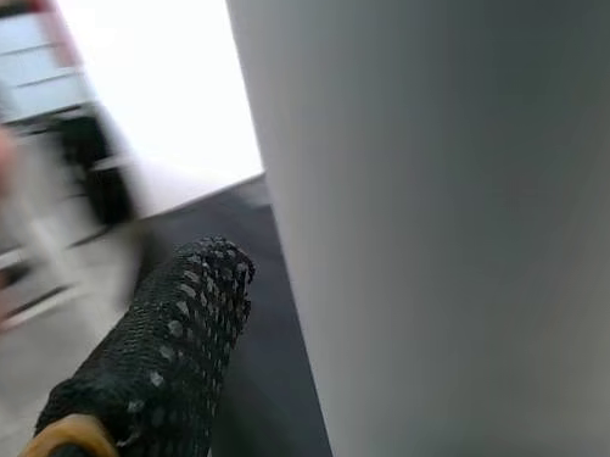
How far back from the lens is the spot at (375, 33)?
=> 3.5 cm.
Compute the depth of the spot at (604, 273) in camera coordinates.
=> 4.2 cm.
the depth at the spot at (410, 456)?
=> 5.6 cm.
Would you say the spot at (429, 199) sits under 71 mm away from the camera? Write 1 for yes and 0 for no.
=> 1
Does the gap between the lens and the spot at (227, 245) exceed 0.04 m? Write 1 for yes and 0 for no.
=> 1
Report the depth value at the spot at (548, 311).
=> 4.4 cm.
